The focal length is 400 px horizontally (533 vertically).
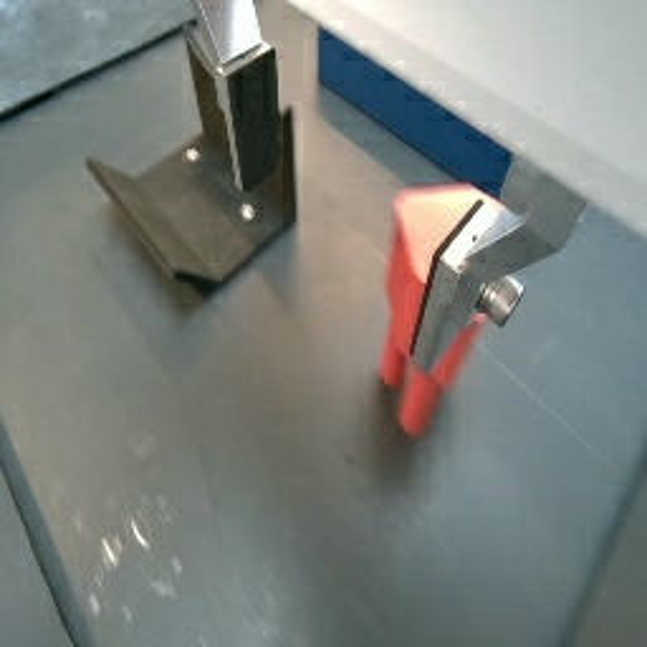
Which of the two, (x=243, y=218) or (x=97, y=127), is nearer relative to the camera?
(x=243, y=218)

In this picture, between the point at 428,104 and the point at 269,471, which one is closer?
the point at 269,471

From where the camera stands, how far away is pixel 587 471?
0.732 feet

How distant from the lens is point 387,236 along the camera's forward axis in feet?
1.006

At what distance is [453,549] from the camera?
0.206 meters

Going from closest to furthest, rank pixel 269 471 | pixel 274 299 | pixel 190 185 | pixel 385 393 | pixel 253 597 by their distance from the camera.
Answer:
pixel 253 597
pixel 269 471
pixel 385 393
pixel 274 299
pixel 190 185

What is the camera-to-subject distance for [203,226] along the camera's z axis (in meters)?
0.303

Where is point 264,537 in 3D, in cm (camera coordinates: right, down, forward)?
(-2.8, 8.5, 20.9)

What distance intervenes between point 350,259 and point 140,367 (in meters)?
0.157

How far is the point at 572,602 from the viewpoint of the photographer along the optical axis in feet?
0.637

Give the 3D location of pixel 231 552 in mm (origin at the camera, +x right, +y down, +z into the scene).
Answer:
(-44, 90, 206)

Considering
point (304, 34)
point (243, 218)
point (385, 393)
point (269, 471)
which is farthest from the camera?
point (304, 34)

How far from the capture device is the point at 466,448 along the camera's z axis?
0.754 ft

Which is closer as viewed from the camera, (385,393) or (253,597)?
(253,597)

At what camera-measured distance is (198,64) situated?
0.308 meters

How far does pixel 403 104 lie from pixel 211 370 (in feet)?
0.776

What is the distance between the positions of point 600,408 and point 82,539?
305 mm

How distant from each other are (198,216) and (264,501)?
0.176 m

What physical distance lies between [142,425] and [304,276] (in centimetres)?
13.1

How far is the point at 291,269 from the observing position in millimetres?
292

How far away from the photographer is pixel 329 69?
15.23 inches

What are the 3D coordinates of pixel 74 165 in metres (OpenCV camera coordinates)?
(-0.215, -0.106, 0.348)

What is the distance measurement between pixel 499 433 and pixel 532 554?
5.1 cm
